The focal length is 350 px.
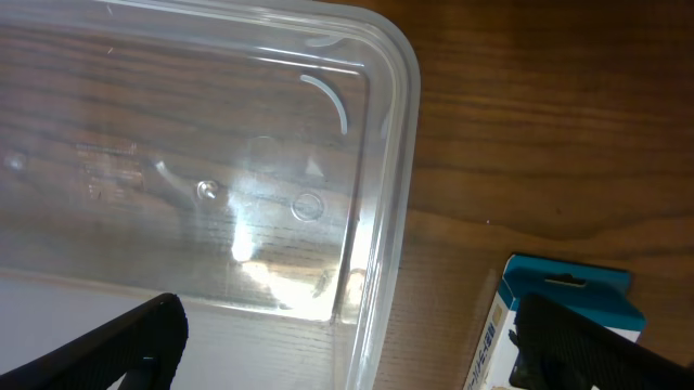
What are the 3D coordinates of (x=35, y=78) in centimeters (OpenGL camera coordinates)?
(-17.4, 6.5, -19.7)

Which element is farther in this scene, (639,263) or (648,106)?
(639,263)

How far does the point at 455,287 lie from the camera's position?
0.220 m

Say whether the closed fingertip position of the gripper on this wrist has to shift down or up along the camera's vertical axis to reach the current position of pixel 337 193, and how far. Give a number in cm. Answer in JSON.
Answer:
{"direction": "up", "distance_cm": 3.5}

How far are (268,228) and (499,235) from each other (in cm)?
13.9

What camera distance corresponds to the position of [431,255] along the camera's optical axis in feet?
0.704

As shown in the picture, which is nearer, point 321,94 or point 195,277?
point 321,94

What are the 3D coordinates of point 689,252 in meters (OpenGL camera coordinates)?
(0.201, -0.035, -0.204)

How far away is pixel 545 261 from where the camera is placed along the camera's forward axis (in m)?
0.209

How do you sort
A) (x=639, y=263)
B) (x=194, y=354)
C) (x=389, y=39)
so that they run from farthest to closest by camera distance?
(x=194, y=354)
(x=639, y=263)
(x=389, y=39)

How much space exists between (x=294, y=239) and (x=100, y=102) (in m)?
0.137

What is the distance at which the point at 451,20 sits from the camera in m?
0.175

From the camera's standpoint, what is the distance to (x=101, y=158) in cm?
20.9

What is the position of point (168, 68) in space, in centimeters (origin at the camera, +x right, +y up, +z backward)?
(-9.6, 6.8, -19.1)

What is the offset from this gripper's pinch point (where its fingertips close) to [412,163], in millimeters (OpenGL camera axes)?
(39, 52, -103)

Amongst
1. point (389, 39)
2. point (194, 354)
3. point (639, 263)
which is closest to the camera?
point (389, 39)

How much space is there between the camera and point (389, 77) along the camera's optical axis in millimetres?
185

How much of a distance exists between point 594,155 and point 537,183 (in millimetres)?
33

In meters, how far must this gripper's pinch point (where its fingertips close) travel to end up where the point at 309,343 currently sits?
0.163

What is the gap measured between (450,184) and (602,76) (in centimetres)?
9.3

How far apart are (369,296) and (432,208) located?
70 millimetres

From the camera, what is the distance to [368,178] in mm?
203

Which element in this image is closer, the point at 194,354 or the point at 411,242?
the point at 411,242

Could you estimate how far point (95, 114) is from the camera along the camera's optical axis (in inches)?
7.92

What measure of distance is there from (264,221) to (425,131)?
0.357 ft

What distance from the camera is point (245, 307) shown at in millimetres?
235

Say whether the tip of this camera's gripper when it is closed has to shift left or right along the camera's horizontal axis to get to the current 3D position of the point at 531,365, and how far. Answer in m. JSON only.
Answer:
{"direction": "right", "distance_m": 0.048}
